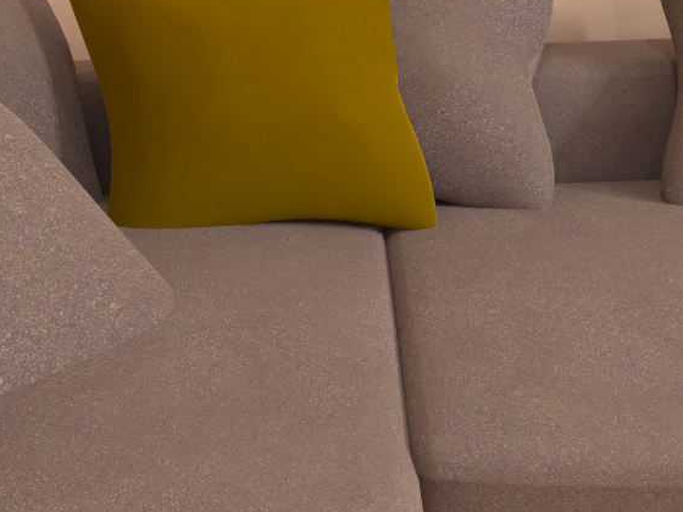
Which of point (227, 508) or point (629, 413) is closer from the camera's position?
point (227, 508)

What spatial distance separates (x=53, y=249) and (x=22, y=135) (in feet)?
0.68

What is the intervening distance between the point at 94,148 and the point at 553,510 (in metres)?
1.23

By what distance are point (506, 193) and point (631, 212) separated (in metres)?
0.21

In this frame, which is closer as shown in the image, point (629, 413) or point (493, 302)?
point (629, 413)

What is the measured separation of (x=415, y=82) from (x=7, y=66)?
695mm

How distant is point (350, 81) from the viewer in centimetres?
179

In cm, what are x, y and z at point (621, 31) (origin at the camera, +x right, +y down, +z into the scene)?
(63, -50, 245)

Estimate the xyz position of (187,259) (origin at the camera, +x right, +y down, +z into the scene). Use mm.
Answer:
(-234, 5, 1626)

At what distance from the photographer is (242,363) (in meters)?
1.32

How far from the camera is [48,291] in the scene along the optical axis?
4.26ft

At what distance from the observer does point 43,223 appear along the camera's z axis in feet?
4.38

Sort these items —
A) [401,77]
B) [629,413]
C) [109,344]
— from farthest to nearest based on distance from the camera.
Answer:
[401,77], [109,344], [629,413]

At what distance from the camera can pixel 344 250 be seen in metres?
1.72

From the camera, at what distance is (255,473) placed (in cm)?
110

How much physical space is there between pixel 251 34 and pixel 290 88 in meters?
0.11

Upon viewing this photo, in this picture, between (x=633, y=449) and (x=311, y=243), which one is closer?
(x=633, y=449)

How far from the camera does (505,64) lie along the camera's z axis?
1902mm

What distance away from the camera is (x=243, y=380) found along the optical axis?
1280 millimetres

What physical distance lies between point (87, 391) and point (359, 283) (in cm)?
49

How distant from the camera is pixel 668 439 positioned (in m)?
1.18

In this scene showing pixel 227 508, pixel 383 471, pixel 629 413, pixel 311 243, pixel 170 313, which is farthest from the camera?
pixel 311 243

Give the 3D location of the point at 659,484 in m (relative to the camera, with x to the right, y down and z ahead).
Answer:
(0.34, 0.24, 1.17)
